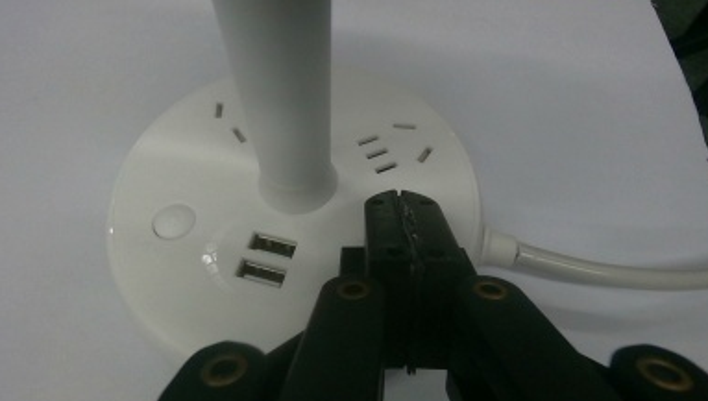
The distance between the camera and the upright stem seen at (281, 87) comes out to 3.4 inches.
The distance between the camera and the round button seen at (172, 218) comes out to 4.7 inches.
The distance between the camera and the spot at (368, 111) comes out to 5.8 inches.
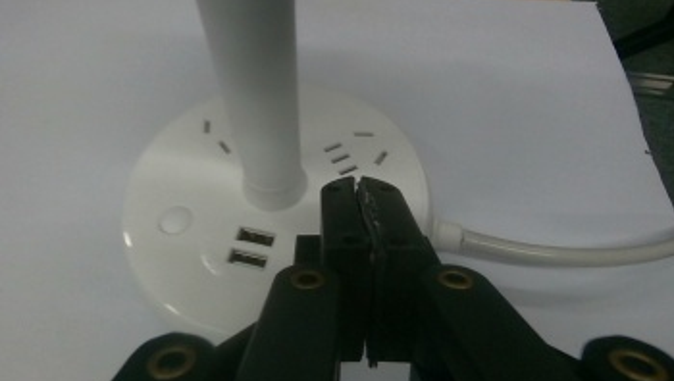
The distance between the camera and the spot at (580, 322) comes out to 6.5 inches.
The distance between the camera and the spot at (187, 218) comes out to 5.9 inches.
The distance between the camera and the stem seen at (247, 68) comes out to 4.1 inches.
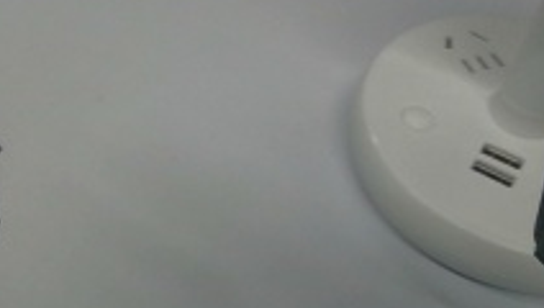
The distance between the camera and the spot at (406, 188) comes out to 7.6 inches.
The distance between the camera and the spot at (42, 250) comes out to 8.1 inches.
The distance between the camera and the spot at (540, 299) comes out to 8.1 inches.
